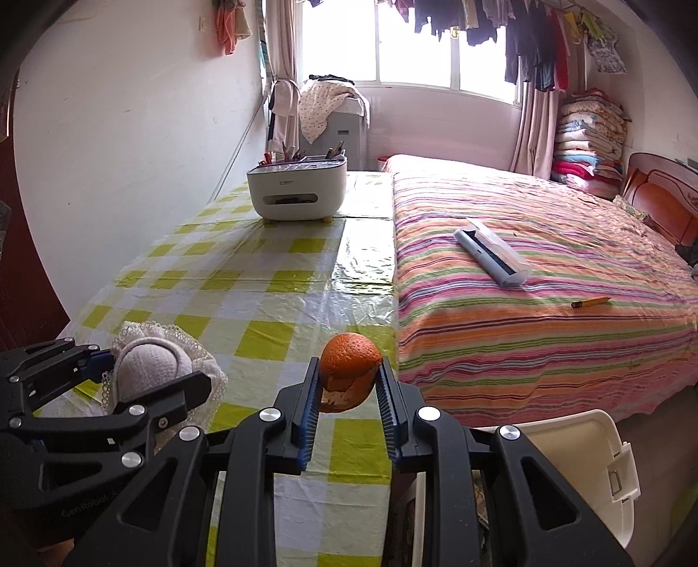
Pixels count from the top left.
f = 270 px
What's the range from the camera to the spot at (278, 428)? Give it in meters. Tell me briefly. Roughly 0.07 m.
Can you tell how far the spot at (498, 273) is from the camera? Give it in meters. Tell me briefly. Looks like 0.34 m.
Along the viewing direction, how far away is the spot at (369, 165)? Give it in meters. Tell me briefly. Somewhere near 2.33 m.
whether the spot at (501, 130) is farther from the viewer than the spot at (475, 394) Yep
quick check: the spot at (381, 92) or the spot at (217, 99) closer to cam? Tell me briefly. The nearer one is the spot at (217, 99).
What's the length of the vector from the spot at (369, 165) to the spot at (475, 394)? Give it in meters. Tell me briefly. roughly 2.43 m
